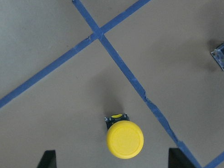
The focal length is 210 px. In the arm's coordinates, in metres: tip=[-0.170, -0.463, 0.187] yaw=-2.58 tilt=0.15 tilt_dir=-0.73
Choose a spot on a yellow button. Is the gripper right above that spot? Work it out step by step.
Yellow button: pixel (125, 138)
Where the gripper would land: (109, 130)
Gap right in the image ≈ 0.020 m
Gap up in the image ≈ -0.010 m
Image right, in the arm's axes = (cos(yaw), sin(yaw)) = (cos(-2.58), sin(-2.58)) = (-0.846, -0.533)
Image up, in the arm's axes = (-sin(yaw), cos(yaw)) = (0.533, -0.846)
Move = gap right × image right + gap up × image up = 0.020 × (-0.846, -0.533) + (-0.010) × (0.533, -0.846) = (-0.022, -0.002) m
New position = tip + move = (-0.170, -0.463) + (-0.022, -0.002) = (-0.192, -0.465) m
Distance to move = √((-0.022)² + (-0.002)²) = 0.022 m
Lined up (within 0.02 m)? 0.022 ≥ 0.02, so no
